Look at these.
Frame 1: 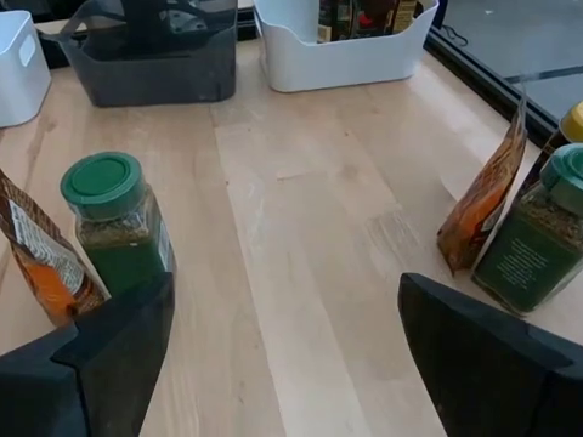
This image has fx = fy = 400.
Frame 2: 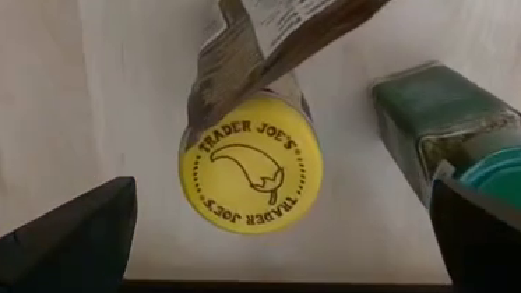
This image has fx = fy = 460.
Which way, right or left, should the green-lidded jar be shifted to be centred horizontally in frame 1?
Left.
